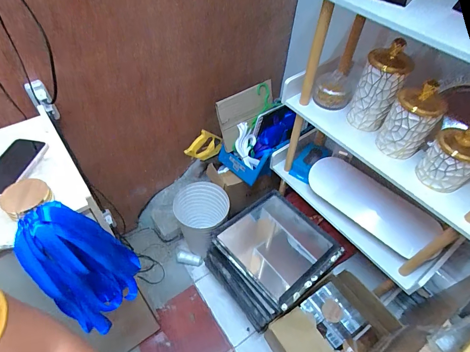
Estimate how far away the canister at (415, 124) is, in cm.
71.1
